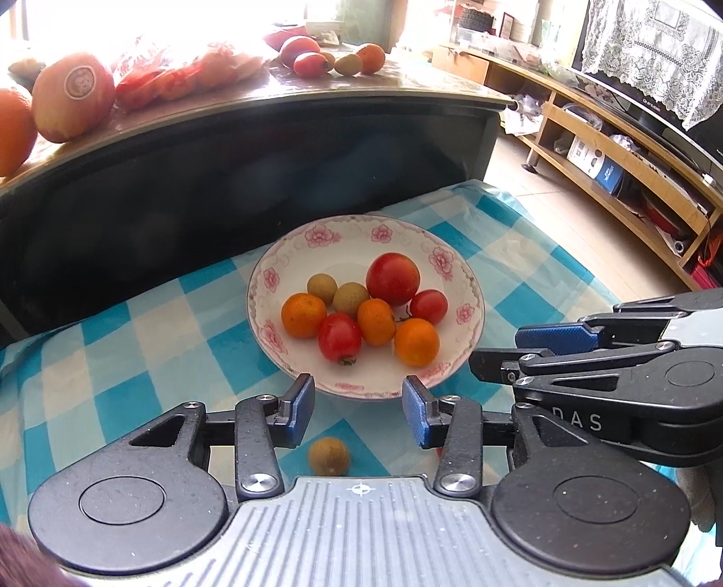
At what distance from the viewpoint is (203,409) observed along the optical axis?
0.09m

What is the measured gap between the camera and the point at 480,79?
1.23 metres

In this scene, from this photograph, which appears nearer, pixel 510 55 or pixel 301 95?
pixel 301 95

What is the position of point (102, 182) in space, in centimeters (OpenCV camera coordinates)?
(-21.0, -10.0, 20.1)

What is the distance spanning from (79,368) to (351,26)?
2.84 metres

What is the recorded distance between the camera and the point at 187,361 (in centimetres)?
23.8

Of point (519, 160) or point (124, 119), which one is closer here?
point (124, 119)

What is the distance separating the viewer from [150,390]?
0.22m

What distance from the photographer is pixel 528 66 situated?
3.451 ft

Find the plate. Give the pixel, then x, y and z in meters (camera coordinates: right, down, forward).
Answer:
(445, 260), at (0.075, -0.039, 0.291)

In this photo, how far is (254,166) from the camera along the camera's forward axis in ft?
0.87

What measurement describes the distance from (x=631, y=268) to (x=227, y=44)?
3.893 feet

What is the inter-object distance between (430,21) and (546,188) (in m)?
1.35

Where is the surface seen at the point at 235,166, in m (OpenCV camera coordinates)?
(-0.108, -0.118, 0.258)

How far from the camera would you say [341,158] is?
306 millimetres

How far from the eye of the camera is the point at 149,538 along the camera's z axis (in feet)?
0.13

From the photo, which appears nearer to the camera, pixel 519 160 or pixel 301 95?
pixel 301 95

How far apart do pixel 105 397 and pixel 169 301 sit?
0.11 metres

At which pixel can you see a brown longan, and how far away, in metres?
(329, 456), 0.185 metres
